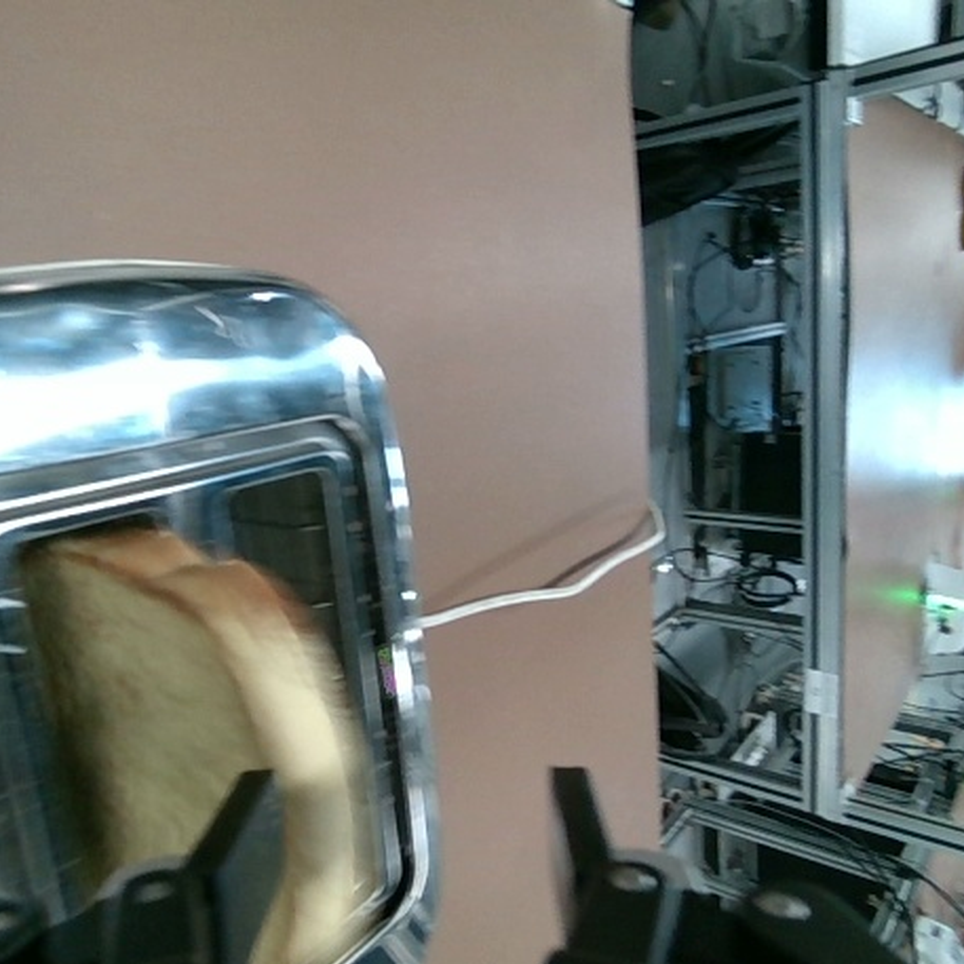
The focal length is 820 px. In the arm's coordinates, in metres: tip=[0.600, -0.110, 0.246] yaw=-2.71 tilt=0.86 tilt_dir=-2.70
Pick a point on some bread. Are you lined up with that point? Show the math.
Bread: pixel (195, 676)
Spot straight below the gripper: (346, 778)
Error right in the image ~ -0.022 m
Error up in the image ~ 0.023 m
Image right, in the arm's axes = (cos(yaw), sin(yaw)) = (cos(-2.71), sin(-2.71)) = (-0.908, -0.418)
Image up, in the arm's axes = (-sin(yaw), cos(yaw)) = (0.418, -0.908)
Move = error right * image right + error up * image up = -0.022 * (-0.908, -0.418) + 0.023 * (0.418, -0.908) = (0.030, -0.012) m
Goal = tip + move = (0.600, -0.110) + (0.030, -0.012) = (0.630, -0.122) m
Length of the move = sqrt(0.030**2 + (-0.012)**2) = 0.032 m
Lined up (within 0.02 m)? 0.032 >= 0.02, so no
